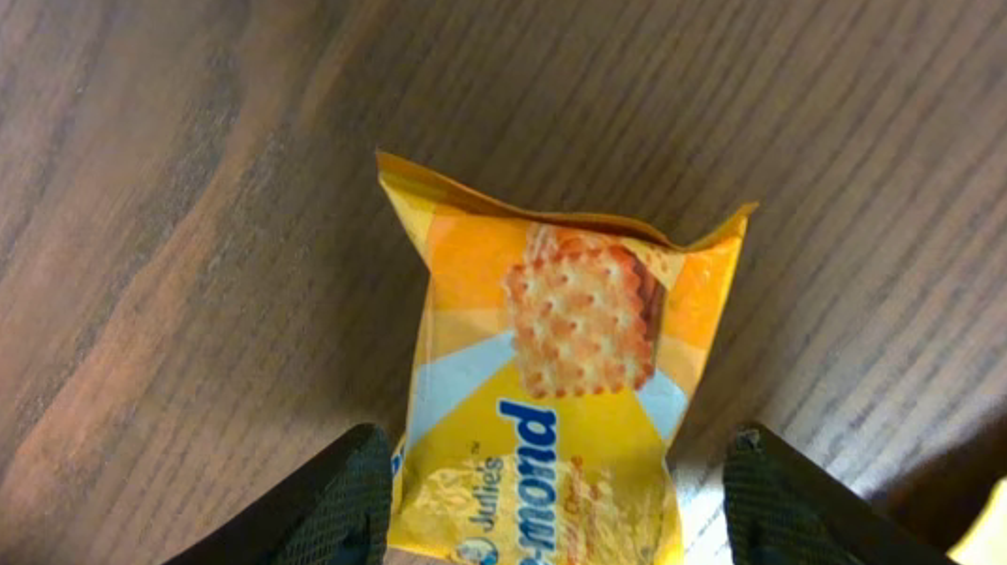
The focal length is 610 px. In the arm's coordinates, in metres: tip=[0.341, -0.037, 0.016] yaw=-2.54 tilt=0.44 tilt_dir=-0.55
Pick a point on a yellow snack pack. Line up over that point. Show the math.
Yellow snack pack: at (575, 306)
Going straight down, the gripper lands at: (555, 460)
Gap right in the picture ≈ 0.003 m
Gap up in the picture ≈ 0.026 m
Picture right, in the arm's axes = (cos(yaw), sin(yaw)) = (cos(-2.54), sin(-2.54)) = (-0.824, -0.566)
Picture up, in the arm's axes = (-sin(yaw), cos(yaw)) = (0.566, -0.824)
Move = gap right × picture right + gap up × picture up = 0.003 × (-0.824, -0.566) + 0.026 × (0.566, -0.824) = (0.012, -0.023) m
New position = tip + move = (0.341, -0.037) + (0.012, -0.023) = (0.353, -0.060) m
Distance to move = √(0.012² + (-0.023)²) = 0.026 m
Lined up already (within 0.02 m)? 0.026 ≥ 0.02, so no
